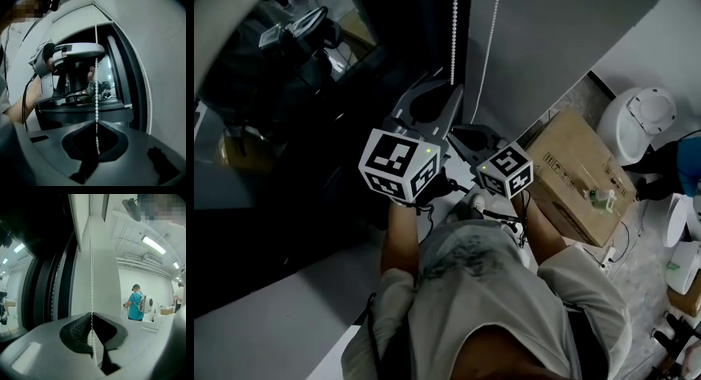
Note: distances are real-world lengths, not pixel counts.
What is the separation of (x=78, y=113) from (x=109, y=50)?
0.398 metres

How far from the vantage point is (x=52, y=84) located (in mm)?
112

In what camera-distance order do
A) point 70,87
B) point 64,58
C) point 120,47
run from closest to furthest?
point 64,58, point 70,87, point 120,47

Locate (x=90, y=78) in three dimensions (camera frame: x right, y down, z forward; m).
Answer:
(-0.007, -0.040, 0.146)

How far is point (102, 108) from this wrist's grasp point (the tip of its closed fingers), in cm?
14.5

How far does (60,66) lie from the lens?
0.118 meters

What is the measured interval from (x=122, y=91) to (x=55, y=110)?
432mm

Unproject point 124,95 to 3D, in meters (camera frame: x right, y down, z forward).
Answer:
(0.131, 0.012, 0.211)

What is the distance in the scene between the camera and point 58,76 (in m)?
0.114

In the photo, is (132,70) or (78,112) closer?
(132,70)

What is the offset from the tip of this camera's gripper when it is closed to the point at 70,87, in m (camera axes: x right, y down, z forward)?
(-0.064, -0.067, 0.038)

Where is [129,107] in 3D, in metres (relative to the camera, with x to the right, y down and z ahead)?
(0.166, 0.067, 0.216)

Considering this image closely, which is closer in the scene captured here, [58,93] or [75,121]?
[58,93]

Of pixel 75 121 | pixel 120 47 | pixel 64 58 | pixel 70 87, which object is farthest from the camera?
pixel 75 121

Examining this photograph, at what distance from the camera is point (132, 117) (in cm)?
21.2

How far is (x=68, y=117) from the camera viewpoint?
0.311 m

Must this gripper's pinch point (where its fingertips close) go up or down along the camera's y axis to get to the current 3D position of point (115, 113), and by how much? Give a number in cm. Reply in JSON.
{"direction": "down", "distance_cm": 4.3}

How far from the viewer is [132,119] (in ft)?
0.696

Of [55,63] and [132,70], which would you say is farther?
[132,70]

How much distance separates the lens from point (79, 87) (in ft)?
0.485

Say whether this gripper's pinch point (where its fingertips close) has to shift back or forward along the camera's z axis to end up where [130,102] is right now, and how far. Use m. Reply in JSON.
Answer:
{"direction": "forward", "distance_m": 0.096}

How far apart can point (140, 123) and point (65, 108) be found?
39.1 cm

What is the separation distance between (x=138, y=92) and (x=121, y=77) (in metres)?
0.094

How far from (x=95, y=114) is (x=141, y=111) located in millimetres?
202

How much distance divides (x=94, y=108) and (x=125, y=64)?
0.834 ft

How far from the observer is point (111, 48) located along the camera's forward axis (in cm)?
22.2

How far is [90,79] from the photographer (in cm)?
14.8
